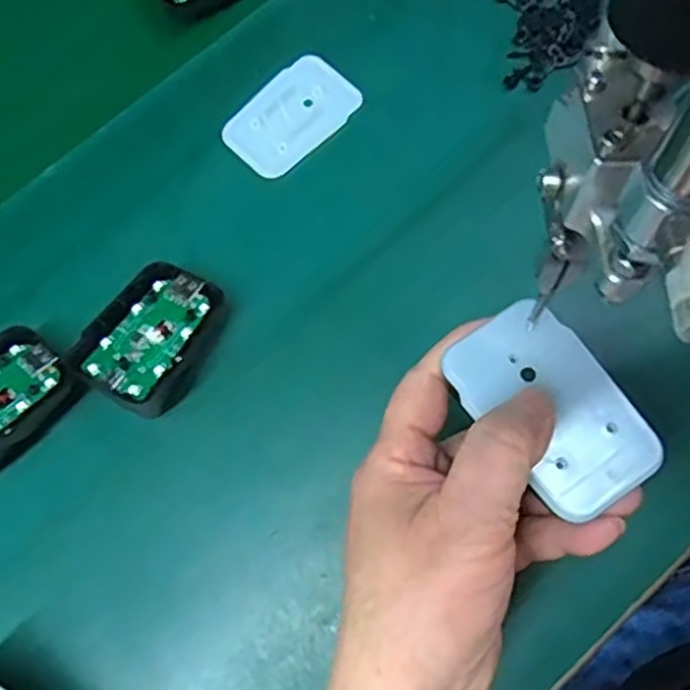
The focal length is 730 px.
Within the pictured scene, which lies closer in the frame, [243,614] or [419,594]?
[419,594]

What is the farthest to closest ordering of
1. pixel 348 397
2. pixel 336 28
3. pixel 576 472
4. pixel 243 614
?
pixel 336 28 → pixel 348 397 → pixel 243 614 → pixel 576 472

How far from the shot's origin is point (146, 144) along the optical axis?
390 millimetres

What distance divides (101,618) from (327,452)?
0.125m

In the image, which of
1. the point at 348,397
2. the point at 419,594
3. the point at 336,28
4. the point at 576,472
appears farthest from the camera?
the point at 336,28

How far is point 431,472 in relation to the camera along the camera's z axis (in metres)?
0.239

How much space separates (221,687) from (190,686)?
1.4cm

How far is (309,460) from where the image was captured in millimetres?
342

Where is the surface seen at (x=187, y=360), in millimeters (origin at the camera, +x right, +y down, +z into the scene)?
(-71, 7, 330)

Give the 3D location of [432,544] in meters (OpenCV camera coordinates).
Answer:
(0.026, 0.058, 0.214)

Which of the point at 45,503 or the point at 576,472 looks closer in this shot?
the point at 576,472

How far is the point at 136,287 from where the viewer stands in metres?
0.339

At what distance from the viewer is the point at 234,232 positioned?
374 millimetres

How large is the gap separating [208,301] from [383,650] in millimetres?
188

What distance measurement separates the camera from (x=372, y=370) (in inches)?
14.00

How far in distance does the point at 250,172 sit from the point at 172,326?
0.321 feet

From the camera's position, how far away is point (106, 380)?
313 millimetres

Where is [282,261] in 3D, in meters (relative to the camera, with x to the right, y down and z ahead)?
(-0.031, -0.042, 0.368)

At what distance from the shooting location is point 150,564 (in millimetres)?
333

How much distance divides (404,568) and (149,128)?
28.2 cm

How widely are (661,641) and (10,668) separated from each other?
286mm

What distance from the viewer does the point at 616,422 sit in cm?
23.7
